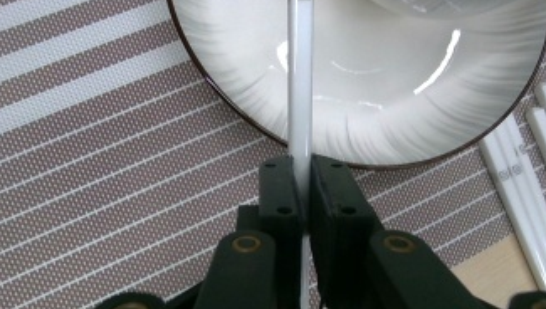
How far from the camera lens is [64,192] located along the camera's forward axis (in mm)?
168

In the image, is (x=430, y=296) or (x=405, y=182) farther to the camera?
(x=405, y=182)

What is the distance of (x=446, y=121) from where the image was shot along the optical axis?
0.580ft

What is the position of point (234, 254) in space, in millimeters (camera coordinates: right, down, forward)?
(-7, 19, 68)

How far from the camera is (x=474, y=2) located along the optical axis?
0.438 ft

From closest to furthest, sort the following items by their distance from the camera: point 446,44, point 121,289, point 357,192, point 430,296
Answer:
1. point 430,296
2. point 357,192
3. point 121,289
4. point 446,44

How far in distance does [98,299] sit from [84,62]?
11.2 centimetres

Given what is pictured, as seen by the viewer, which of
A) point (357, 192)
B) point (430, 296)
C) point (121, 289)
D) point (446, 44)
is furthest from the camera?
point (446, 44)

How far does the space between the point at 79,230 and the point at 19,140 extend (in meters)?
0.05

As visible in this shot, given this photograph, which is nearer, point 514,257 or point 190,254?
point 190,254

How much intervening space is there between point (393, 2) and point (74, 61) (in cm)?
14.7

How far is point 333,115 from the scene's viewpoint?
7.04 inches

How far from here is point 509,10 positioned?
0.606 ft

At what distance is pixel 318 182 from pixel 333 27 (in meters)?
0.12

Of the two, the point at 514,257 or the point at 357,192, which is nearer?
the point at 357,192

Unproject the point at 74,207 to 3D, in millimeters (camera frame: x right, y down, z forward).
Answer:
(-92, 25, 168)

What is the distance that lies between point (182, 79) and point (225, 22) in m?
0.04

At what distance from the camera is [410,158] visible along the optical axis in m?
0.16

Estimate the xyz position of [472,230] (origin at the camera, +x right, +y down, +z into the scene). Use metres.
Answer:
(0.107, 0.041, 0.193)

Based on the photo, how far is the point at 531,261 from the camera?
193 mm

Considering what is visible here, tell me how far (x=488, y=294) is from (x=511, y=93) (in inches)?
4.18

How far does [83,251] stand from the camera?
167 mm

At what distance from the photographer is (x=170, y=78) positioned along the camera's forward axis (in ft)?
0.59
